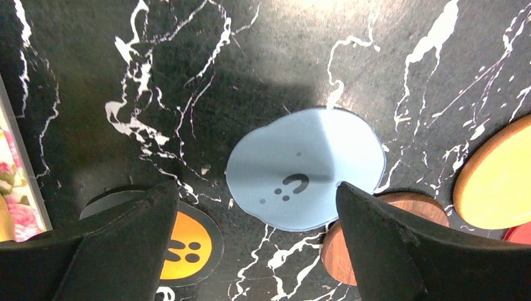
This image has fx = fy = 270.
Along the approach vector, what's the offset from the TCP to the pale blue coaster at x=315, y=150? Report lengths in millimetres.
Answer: 12 mm
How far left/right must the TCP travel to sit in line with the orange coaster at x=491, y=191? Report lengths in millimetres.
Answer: 148 mm to the right
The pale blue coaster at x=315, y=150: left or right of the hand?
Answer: Right
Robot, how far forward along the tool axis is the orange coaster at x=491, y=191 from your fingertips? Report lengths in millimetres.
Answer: 8 mm
